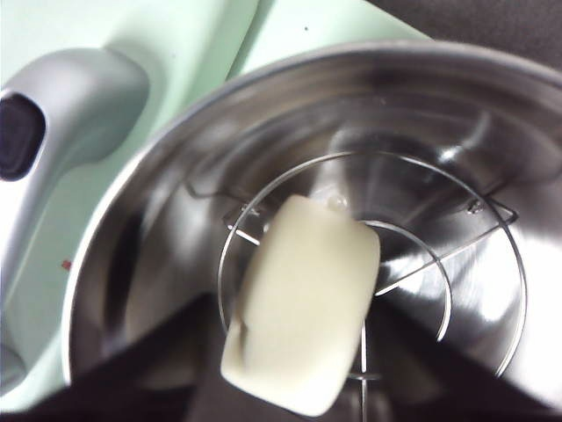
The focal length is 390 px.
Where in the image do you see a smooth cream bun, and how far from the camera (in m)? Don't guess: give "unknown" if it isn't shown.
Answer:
(x=303, y=300), 0.104 meters
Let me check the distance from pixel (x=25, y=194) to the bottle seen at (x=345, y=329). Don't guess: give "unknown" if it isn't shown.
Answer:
unknown
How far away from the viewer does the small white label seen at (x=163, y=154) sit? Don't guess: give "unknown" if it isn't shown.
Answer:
unknown
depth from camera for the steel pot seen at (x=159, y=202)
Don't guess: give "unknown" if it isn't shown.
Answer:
0.103 meters.
